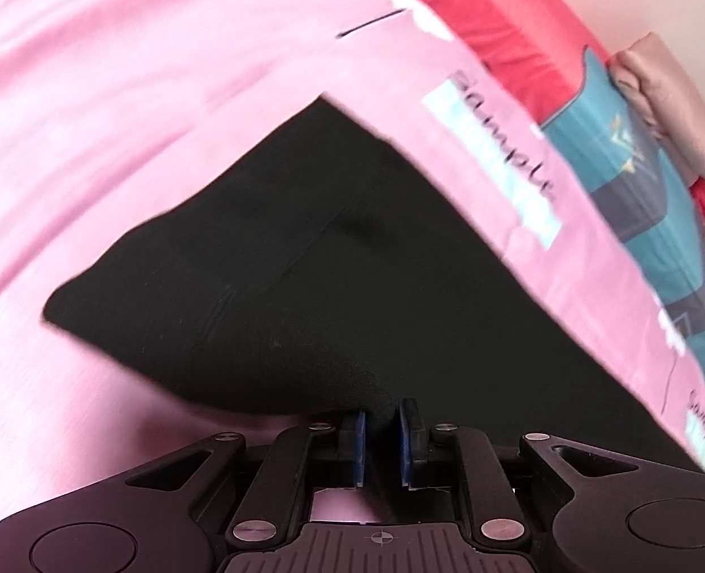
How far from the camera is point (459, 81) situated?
37.1 cm

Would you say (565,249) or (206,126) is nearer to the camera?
(206,126)

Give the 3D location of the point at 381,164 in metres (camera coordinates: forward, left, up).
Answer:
(0.290, -0.020, 0.087)

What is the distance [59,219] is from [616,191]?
3.265 ft

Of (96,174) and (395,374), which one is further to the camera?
(395,374)

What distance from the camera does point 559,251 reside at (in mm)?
389

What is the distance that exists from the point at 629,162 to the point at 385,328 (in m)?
0.839

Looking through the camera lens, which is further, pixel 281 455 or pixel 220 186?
pixel 220 186

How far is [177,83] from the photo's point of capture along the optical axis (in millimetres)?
229

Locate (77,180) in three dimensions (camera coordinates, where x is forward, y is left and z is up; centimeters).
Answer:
(18.2, 14.4, 5.6)

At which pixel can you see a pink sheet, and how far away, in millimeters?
(136, 121), 209 millimeters

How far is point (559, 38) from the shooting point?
2.554 ft

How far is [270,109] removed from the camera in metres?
0.260

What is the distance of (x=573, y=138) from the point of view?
77.9cm

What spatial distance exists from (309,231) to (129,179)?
4.30 inches

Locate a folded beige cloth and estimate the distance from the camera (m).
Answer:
[667, 109], 0.852 m

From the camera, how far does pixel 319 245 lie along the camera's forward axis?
9.74 inches

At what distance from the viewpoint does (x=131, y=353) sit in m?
0.170

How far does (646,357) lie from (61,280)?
58.6 cm
